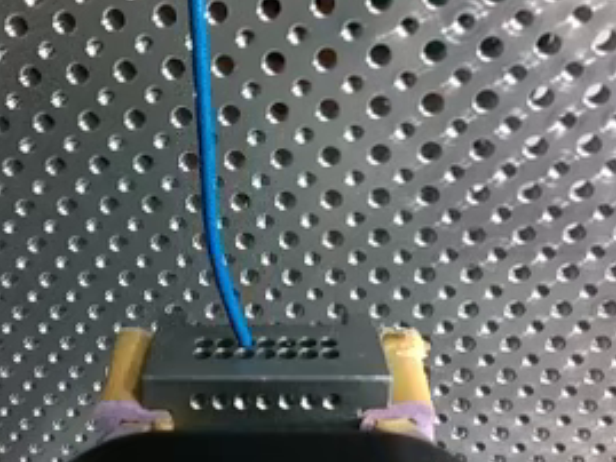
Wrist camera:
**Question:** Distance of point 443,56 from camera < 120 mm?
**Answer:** No

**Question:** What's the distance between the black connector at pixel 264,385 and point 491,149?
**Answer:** 200 mm

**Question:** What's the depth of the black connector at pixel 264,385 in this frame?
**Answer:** 113 mm

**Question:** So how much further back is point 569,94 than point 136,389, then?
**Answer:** 156 mm

